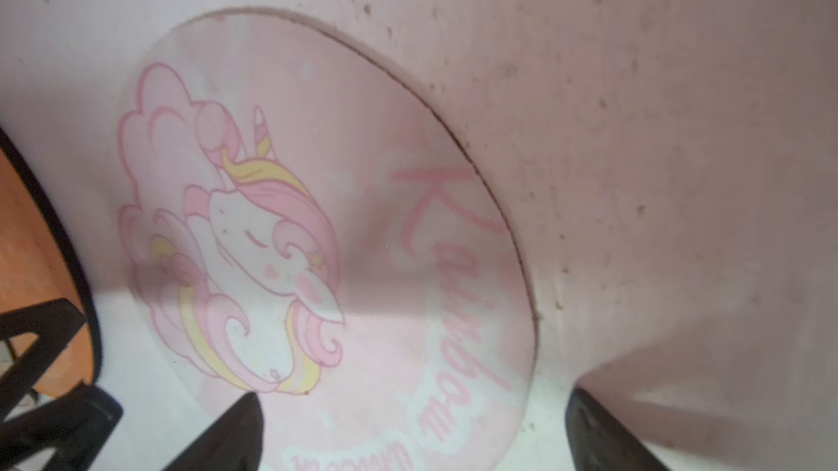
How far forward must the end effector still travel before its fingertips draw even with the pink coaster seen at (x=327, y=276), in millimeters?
I'd say 33 mm.
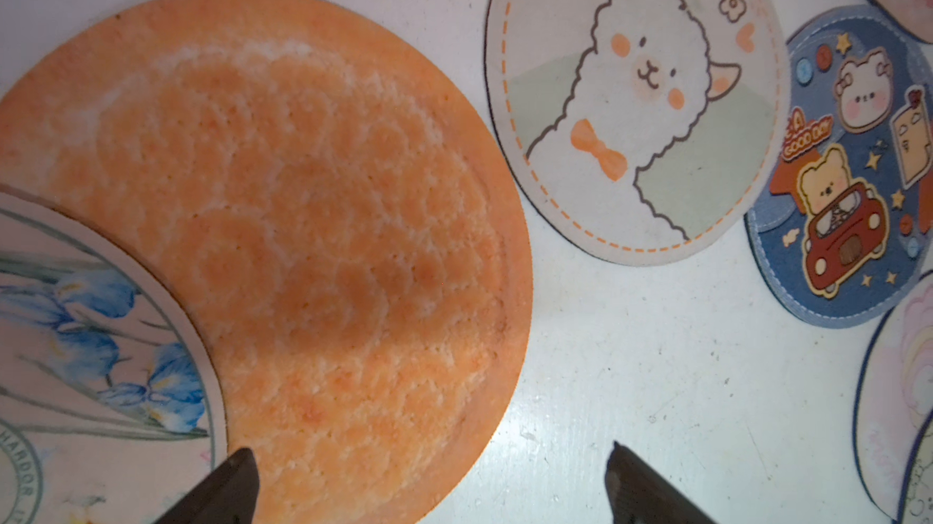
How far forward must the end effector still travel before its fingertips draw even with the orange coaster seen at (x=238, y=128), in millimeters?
I'd say 78 mm.
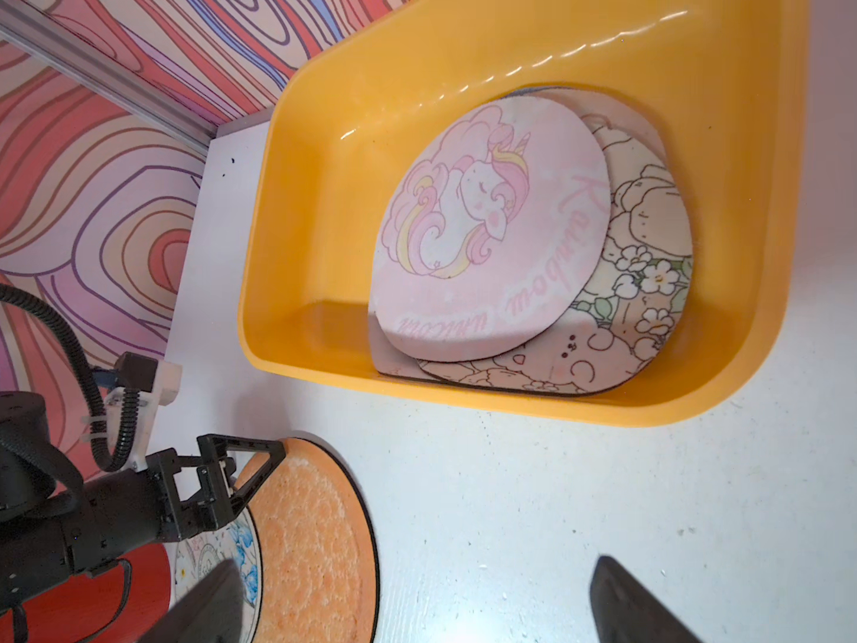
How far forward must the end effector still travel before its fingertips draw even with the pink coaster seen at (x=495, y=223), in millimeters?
I'd say 209 mm.
